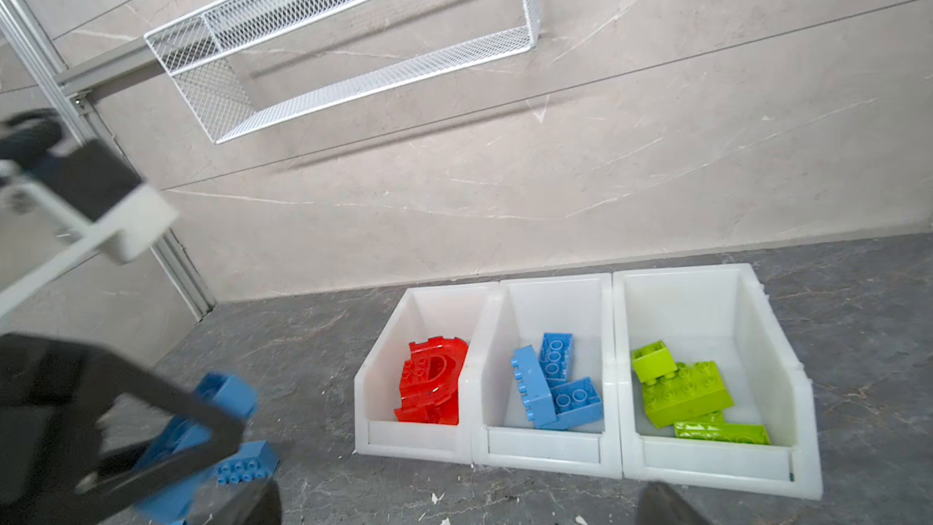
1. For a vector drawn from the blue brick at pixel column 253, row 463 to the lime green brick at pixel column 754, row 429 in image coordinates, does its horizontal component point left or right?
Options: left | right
right
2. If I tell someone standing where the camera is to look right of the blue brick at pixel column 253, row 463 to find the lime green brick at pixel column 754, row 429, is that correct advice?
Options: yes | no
yes
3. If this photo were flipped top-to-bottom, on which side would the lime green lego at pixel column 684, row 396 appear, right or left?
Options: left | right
right
